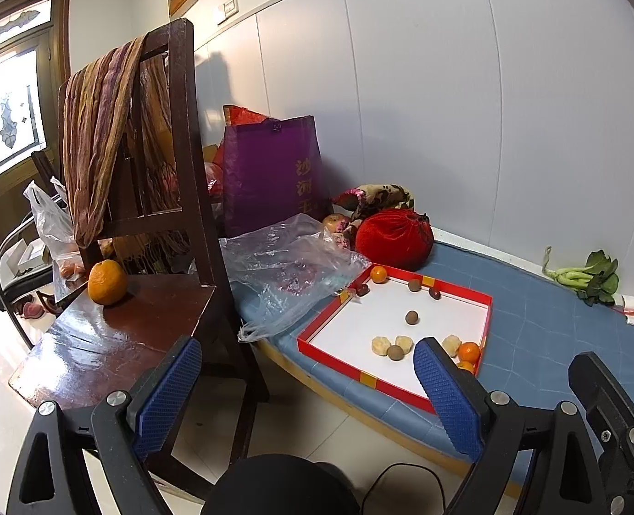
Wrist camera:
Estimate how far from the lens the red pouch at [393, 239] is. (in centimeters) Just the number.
57.7
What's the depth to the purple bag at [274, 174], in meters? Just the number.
0.592
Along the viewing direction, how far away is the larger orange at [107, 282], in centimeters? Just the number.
41.0
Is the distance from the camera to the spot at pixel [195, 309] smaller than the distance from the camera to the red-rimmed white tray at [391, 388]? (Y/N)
N.
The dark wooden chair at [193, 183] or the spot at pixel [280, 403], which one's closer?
dark wooden chair at [193, 183]
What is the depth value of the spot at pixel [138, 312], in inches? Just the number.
16.5
